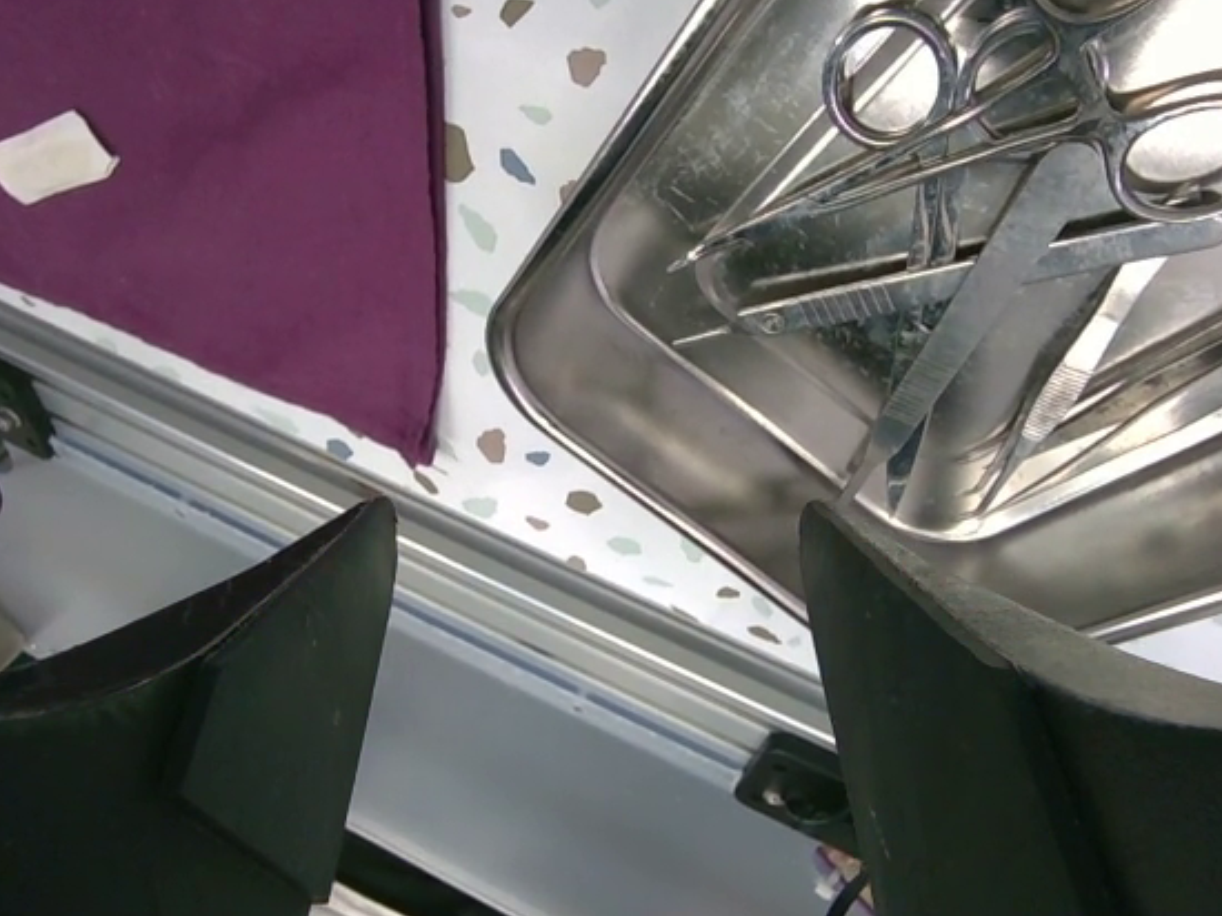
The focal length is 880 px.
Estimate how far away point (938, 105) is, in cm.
17.4
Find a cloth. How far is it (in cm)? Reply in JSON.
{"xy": [234, 16], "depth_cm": 23.3}
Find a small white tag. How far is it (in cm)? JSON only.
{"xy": [49, 161], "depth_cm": 30.9}
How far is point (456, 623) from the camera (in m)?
0.44
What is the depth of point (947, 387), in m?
0.22
